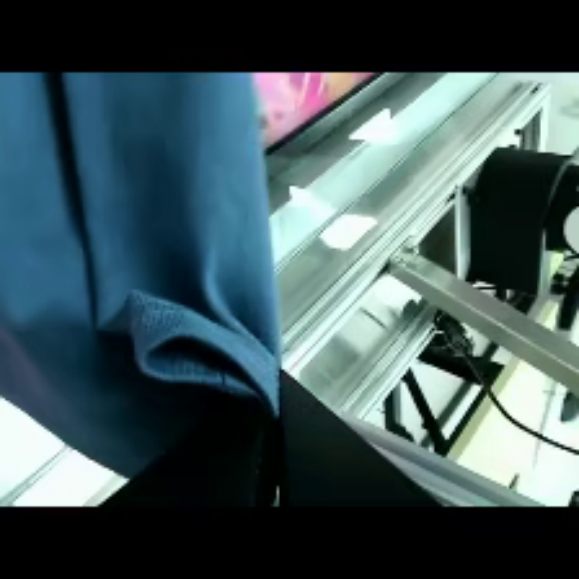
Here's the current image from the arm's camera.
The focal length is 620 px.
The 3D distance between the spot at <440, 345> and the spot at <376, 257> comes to 20 cm.
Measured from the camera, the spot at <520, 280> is 62 cm away.
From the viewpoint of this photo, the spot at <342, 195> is 46 cm away.
